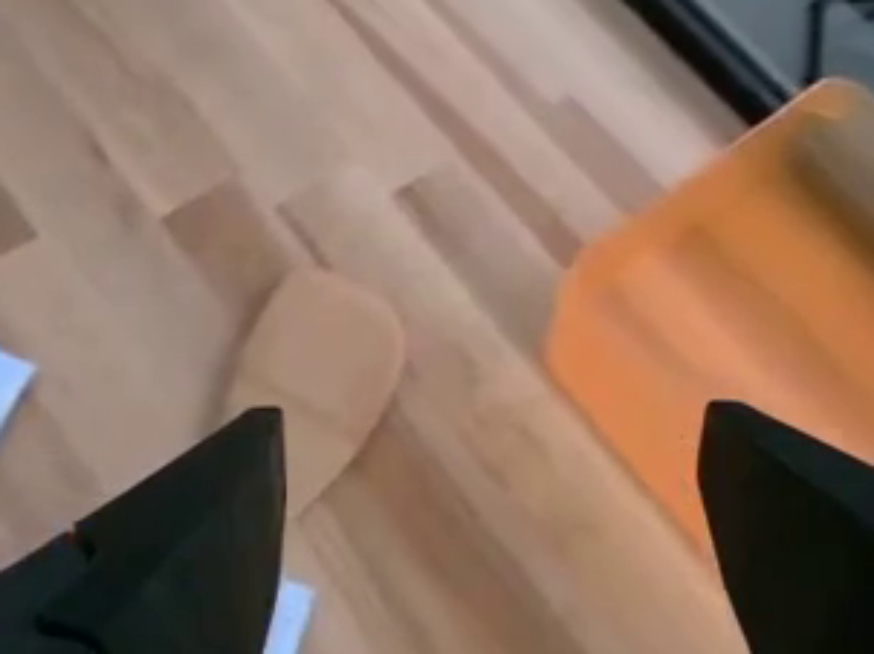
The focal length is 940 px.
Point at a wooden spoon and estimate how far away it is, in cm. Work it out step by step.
Position in the image: (316, 363)
Edges: (241, 352), (374, 428)
Size in pixels = sqrt((374 - 241)**2 + (428 - 352)**2) = 153 px
Real size ~ 6.2 cm
Distance = focal length * real size / size in pixels = 940 * 6.2 / 153 = 38.1 cm
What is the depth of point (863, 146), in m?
0.420
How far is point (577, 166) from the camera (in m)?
0.452
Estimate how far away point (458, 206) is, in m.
0.429
